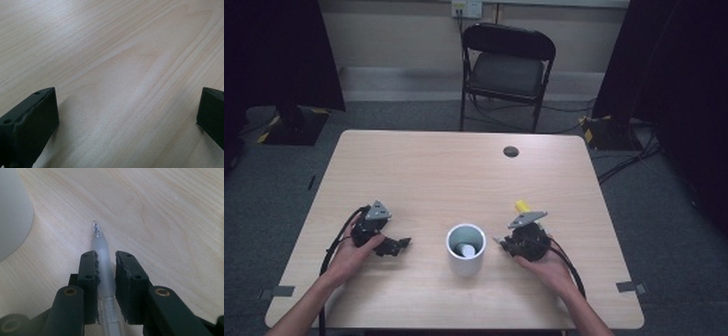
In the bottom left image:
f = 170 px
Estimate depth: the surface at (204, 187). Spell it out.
Fifteen centimetres.

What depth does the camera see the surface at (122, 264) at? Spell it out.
Eight centimetres.

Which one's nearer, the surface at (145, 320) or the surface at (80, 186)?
The surface at (145, 320).

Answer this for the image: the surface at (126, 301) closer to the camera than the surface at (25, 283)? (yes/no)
Yes.

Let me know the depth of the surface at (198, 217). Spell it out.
Fourteen centimetres.

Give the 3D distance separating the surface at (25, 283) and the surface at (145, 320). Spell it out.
Eight centimetres.

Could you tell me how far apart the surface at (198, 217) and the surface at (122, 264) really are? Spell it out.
Nine centimetres.

